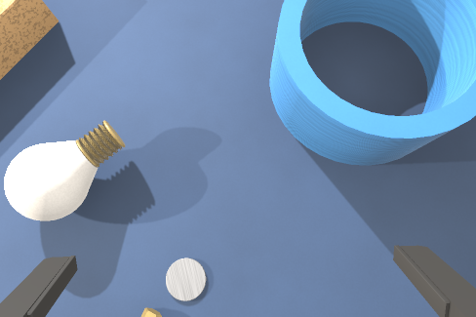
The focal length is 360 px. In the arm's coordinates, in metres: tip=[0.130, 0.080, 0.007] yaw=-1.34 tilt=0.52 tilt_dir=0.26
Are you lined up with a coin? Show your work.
Coin: pixel (185, 279)
Going straight down, the gripper lands at: (236, 252)
Offset right in the image ≈ -0.024 m
Offset up in the image ≈ -0.012 m
Image right, in the arm's axes = (cos(yaw), sin(yaw)) = (cos(-1.34), sin(-1.34)) = (0.229, -0.973)
Image up, in the arm's axes = (-sin(yaw), cos(yaw)) = (0.973, 0.229)
Move = offset right × image right + offset up × image up = -0.024 × (0.229, -0.973) + (-0.012) × (0.973, 0.229) = (-0.017, 0.021) m
Target = tip + move = (0.130, 0.080) + (-0.017, 0.021) = (0.113, 0.101) m
Length of the move = √((-0.017)² + 0.021²) = 0.027 m
Lined up (within 0.02 m)? 0.027 ≥ 0.02, so no
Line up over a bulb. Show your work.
Bulb: pixel (58, 174)
Going straight down, the gripper lands at: (236, 252)
Offset right in the image ≈ -0.076 m
Offset up in the image ≈ 0.036 m
Image right, in the arm's axes = (cos(yaw), sin(yaw)) = (cos(-1.34), sin(-1.34)) = (0.229, -0.973)
Image up, in the arm's axes = (-sin(yaw), cos(yaw)) = (0.973, 0.229)
Move = offset right × image right + offset up × image up = -0.076 × (0.229, -0.973) + 0.036 × (0.973, 0.229) = (0.018, 0.082) m
Target = tip + move = (0.130, 0.080) + (0.018, 0.082) = (0.148, 0.162) m
Length of the move = √(0.018² + 0.082²) = 0.084 m
Lined up before the move (within 0.02 m)? 0.084 ≥ 0.02, so no
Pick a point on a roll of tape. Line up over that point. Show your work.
Roll of tape: pixel (409, 10)
Going straight down, the gripper lands at: (236, 252)
Offset right in the image ≈ 0.095 m
Offset up in the image ≈ 0.116 m
Image right, in the arm's axes = (cos(yaw), sin(yaw)) = (cos(-1.34), sin(-1.34)) = (0.229, -0.973)
Image up, in the arm's axes = (-sin(yaw), cos(yaw)) = (0.973, 0.229)
Move = offset right × image right + offset up × image up = 0.095 × (0.229, -0.973) + 0.116 × (0.973, 0.229) = (0.135, -0.066) m
Target = tip + move = (0.130, 0.080) + (0.135, -0.066) = (0.265, 0.014) m
Length of the move = √(0.135² + (-0.066)²) = 0.150 m
Lined up before the move (within 0.02 m)? 0.150 ≥ 0.02, so no
